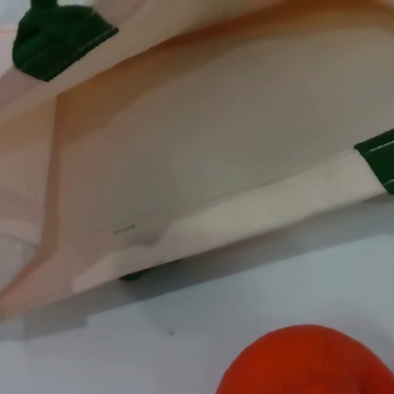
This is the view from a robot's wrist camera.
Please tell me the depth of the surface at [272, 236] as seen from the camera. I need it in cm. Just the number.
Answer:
27.6
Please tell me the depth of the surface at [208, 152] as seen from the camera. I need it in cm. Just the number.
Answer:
29.6
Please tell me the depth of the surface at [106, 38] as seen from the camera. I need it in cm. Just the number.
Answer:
21.8
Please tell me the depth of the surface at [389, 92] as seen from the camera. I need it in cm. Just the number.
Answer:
28.7
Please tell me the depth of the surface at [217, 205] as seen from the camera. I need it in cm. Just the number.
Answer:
27.0
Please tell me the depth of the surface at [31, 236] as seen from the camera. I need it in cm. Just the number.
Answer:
23.8
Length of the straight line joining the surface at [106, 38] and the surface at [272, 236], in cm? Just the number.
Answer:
13.5
